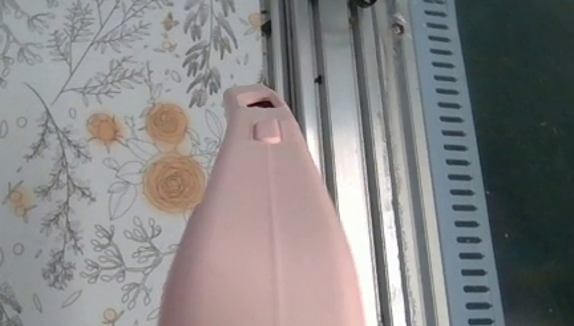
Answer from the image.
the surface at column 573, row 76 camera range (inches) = 19
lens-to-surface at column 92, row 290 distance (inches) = 12
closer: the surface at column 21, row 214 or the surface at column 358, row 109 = surface at column 21, row 214
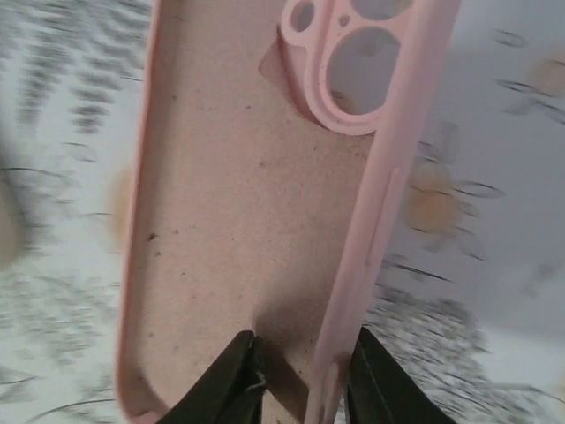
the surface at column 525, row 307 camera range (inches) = 4
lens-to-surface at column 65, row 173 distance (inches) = 5
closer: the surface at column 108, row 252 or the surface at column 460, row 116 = surface at column 460, row 116
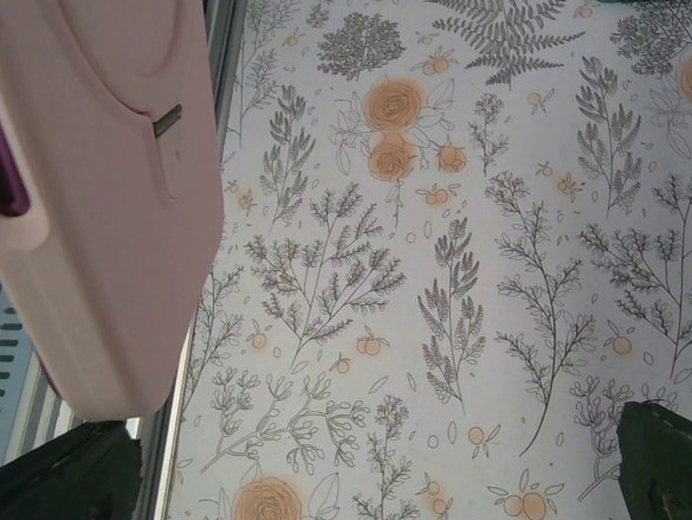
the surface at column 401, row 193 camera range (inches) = 12
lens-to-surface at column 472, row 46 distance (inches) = 13
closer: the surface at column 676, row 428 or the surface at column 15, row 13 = surface at column 15, row 13
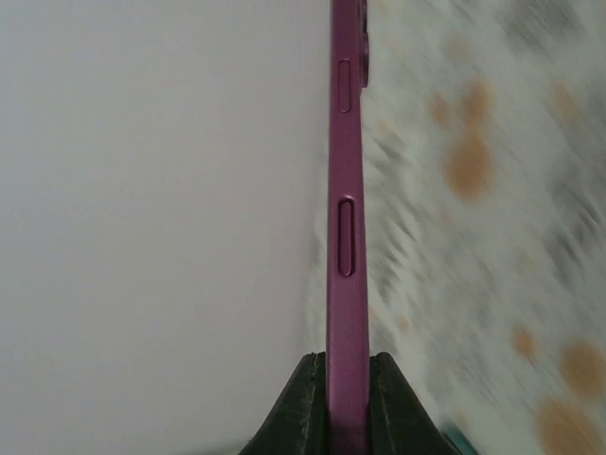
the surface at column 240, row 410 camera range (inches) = 25
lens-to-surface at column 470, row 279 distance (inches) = 11
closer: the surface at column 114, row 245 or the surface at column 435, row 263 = surface at column 435, row 263
